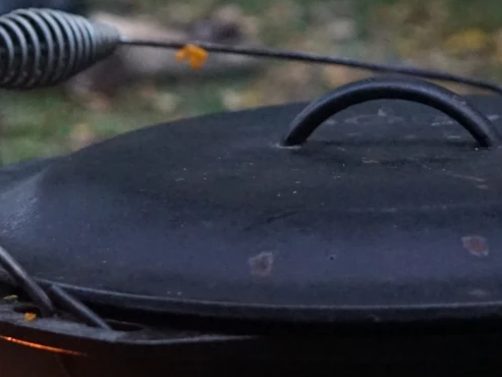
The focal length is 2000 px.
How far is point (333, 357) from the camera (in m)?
0.719
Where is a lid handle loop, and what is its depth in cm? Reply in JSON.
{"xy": [395, 94], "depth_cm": 79.3}
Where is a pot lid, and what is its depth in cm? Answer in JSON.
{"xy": [422, 211], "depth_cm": 75.9}
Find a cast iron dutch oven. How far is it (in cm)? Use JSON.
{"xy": [408, 357], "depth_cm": 71.7}
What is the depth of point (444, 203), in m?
0.765
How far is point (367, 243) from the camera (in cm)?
74.5
